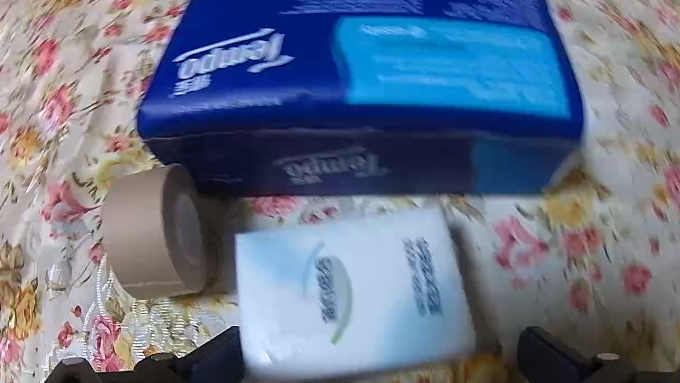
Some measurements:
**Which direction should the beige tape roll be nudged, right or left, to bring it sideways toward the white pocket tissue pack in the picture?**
Right.

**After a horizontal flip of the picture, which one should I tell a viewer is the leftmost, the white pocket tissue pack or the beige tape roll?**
The white pocket tissue pack.

